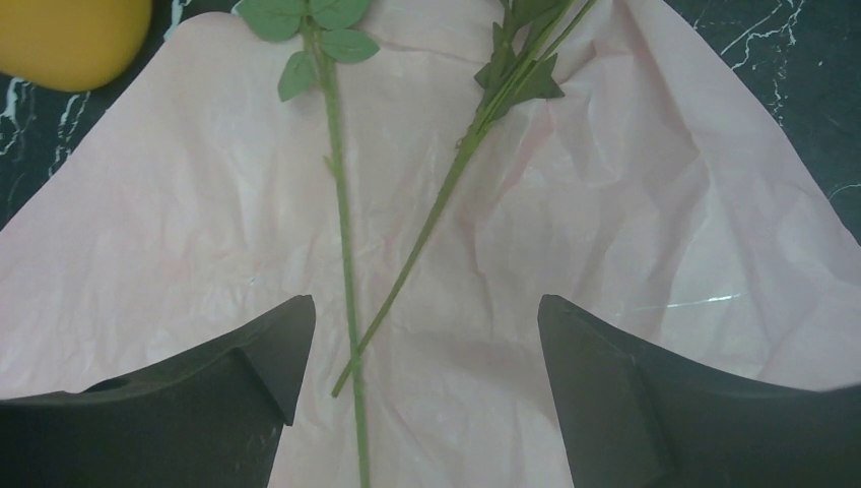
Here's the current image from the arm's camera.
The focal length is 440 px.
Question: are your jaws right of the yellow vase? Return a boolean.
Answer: True

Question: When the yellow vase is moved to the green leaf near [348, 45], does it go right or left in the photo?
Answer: Right.

